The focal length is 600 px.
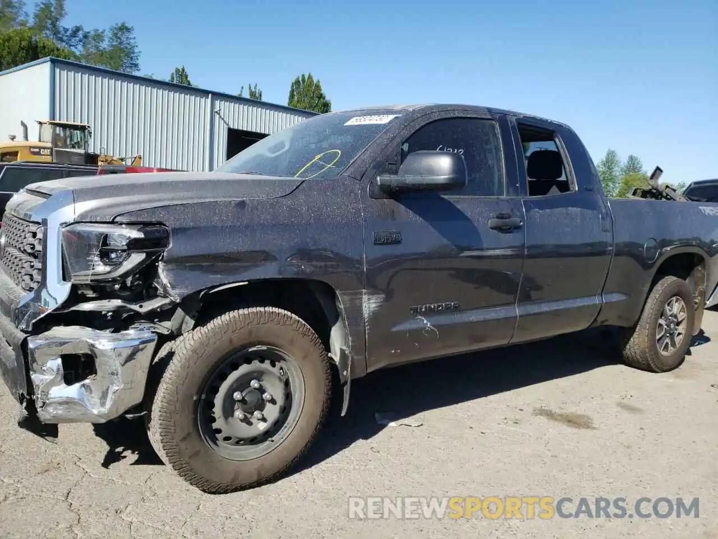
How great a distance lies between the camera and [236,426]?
2.93 m

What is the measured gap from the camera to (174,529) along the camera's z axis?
2615 mm

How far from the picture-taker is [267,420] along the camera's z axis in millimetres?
2998

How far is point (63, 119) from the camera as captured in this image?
64.7 feet

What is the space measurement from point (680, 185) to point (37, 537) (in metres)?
16.1

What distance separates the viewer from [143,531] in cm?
258

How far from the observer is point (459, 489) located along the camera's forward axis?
3143 mm

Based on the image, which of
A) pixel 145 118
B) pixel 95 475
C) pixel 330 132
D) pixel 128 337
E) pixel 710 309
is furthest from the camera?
pixel 145 118

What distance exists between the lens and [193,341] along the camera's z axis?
2.72 meters

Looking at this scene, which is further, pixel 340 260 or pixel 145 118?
pixel 145 118

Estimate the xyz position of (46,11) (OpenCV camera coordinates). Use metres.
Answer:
(-33.69, -27.76, 64.88)

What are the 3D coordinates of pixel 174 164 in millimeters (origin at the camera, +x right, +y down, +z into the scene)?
(-7171, -4093, 23438)

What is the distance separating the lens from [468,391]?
468cm

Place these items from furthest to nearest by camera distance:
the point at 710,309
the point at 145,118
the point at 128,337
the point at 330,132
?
the point at 145,118, the point at 710,309, the point at 330,132, the point at 128,337

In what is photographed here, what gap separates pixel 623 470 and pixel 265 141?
3.16 metres

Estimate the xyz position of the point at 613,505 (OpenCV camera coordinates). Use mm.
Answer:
(1296, 1202, 3068)

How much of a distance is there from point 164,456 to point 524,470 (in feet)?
6.42

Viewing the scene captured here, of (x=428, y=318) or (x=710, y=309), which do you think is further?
(x=710, y=309)

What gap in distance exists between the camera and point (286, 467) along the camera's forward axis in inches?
121

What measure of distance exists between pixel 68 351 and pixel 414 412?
7.82 ft

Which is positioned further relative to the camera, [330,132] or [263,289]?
[330,132]

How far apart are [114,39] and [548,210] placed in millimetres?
78289

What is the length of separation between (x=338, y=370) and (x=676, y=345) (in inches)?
146
